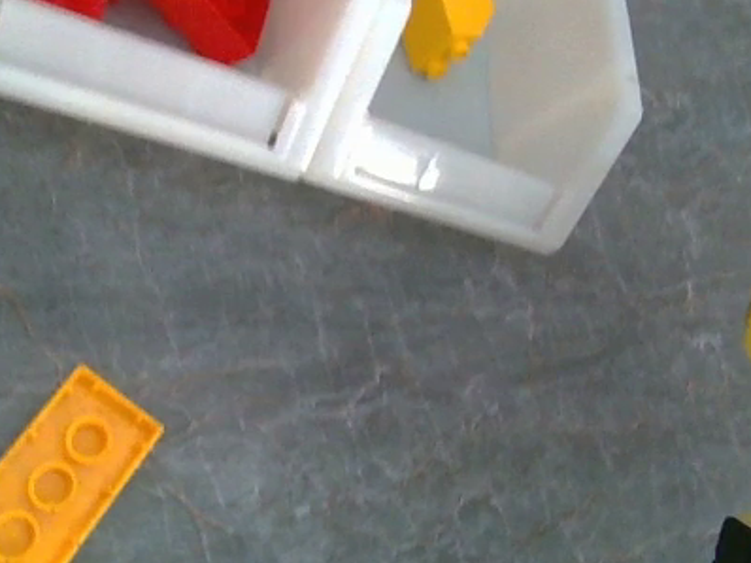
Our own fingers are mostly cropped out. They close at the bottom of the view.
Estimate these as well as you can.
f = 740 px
- What direction, left or right, puts the gripper in line with the oblong orange plate at pixel [57, 488]?
1) left 2) right
- 1
